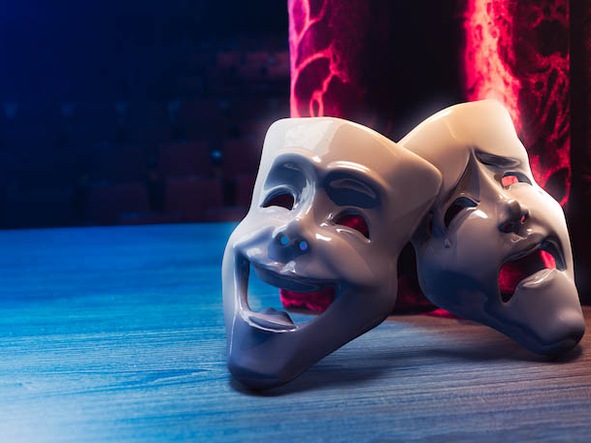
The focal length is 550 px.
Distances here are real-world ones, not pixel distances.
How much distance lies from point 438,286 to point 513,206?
0.16m

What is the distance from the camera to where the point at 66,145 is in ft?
12.4

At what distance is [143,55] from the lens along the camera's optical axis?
13.7 ft

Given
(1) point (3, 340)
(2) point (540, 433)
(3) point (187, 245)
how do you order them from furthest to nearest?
(3) point (187, 245) > (1) point (3, 340) > (2) point (540, 433)

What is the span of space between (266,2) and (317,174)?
3.89 metres

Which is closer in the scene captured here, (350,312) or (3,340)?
(350,312)

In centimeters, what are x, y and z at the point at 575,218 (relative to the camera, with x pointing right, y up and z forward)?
(58, 1, 112)

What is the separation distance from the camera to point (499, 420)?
60 centimetres

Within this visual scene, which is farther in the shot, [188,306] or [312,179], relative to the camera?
[188,306]

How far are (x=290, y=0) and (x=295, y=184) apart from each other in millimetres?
529

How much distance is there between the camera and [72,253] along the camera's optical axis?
2051 millimetres

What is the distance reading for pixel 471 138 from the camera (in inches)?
31.9

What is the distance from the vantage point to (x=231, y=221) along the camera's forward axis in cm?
345

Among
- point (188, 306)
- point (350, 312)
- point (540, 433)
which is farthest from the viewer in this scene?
point (188, 306)

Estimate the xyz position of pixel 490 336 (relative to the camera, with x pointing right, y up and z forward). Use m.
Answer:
(0.33, -0.19, 0.91)

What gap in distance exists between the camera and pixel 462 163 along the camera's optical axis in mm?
802

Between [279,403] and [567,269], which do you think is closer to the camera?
[279,403]

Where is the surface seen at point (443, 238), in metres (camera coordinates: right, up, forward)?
(0.22, -0.03, 0.81)

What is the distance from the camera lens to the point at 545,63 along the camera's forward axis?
101 centimetres

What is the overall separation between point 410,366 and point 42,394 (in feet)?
1.63

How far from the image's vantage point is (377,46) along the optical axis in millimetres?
1009

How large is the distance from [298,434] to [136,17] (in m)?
4.21

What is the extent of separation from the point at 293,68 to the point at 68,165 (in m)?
3.02
